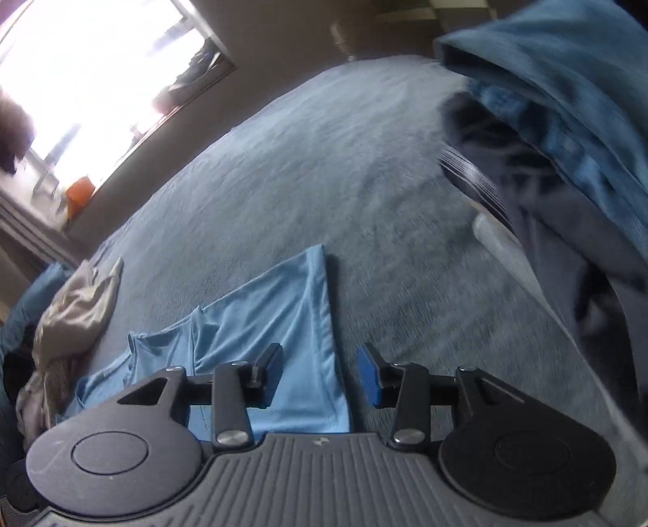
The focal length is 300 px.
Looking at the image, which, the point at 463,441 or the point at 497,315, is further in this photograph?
the point at 497,315

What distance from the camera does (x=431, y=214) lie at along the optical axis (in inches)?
9.89

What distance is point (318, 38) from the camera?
1122 mm

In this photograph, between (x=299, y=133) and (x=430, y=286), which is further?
(x=299, y=133)

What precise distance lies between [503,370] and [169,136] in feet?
5.42

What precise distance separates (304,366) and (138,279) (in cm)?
44.9

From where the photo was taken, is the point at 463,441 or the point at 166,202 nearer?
the point at 463,441

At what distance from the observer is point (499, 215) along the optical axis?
0.468 feet

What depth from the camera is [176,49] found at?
147.1 cm

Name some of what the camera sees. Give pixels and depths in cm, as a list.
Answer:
- crumpled beige garment [77, 308]: 50.6 cm

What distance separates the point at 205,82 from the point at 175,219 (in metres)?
1.18

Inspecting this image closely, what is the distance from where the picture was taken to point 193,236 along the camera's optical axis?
471mm

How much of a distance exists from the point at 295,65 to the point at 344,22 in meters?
0.61

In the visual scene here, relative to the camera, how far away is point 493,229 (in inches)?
7.47

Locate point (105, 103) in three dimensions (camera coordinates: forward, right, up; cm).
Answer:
(154.6, -160.4, 130.2)

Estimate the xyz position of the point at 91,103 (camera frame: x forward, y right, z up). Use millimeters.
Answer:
(1493, -1724, 1313)

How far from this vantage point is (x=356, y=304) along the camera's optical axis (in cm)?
23.7

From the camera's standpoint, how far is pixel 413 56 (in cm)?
55.6
